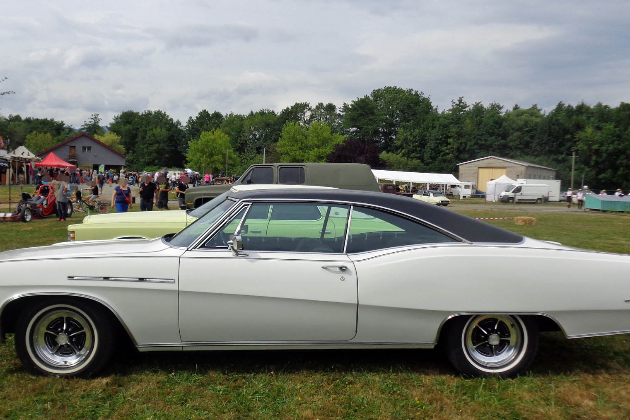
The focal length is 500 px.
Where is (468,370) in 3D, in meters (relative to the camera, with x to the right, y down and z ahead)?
(1.14, 1.19, 3.82)

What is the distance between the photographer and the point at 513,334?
152 inches

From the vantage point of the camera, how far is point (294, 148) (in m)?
76.8

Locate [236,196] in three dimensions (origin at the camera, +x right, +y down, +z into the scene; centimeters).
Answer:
(-66, -12, 419)

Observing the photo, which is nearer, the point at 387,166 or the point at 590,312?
the point at 590,312

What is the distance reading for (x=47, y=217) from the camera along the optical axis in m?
17.6

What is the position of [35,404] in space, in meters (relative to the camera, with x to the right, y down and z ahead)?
(-1.87, 1.30, 3.33)

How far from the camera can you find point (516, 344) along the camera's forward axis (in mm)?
3857

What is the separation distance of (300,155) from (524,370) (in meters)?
73.3

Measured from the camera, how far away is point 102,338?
11.9 feet

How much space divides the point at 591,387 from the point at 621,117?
86.7m

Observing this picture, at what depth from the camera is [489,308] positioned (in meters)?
3.62

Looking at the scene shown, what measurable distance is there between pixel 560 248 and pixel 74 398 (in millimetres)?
3716

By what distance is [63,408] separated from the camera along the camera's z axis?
3296mm

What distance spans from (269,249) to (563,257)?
2.17 m

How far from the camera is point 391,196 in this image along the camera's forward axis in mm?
4088

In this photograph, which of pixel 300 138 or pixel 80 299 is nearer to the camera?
pixel 80 299

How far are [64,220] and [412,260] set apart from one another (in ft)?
50.6

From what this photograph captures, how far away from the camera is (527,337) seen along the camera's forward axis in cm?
380

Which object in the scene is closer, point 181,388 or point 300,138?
point 181,388

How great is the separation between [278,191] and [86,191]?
28.0 metres
